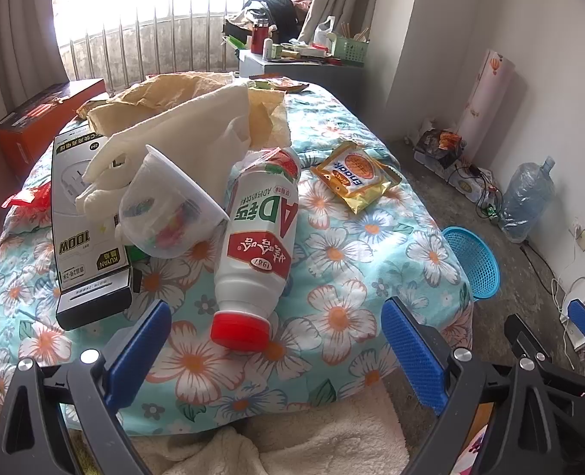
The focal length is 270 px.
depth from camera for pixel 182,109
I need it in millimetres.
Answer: 193 millimetres.
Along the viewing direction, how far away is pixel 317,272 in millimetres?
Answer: 239 millimetres.
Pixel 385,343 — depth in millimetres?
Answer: 210 millimetres.
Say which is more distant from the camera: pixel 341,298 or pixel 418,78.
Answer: Pixel 418,78.
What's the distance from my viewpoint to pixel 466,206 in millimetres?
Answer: 1175 millimetres.
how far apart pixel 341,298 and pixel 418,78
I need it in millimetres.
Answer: 1491 millimetres.
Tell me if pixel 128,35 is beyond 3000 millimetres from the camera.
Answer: No.
